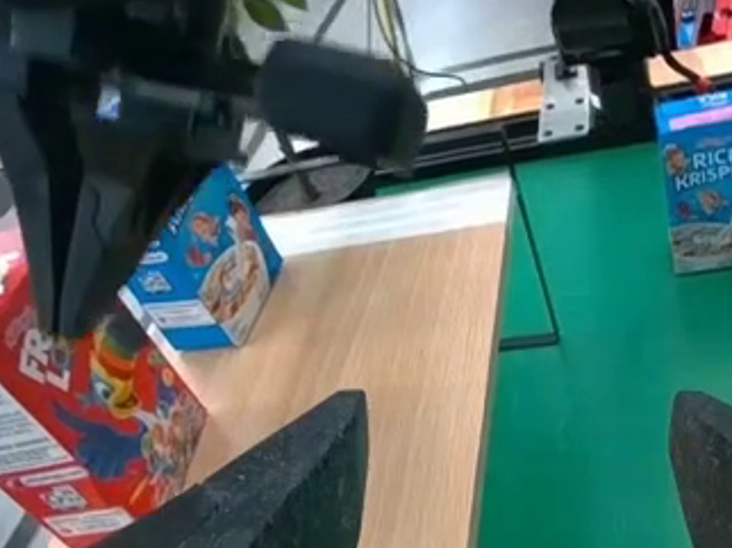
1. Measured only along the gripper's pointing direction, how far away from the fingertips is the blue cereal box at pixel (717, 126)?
approximately 38.2 cm
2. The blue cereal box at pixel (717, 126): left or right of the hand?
right
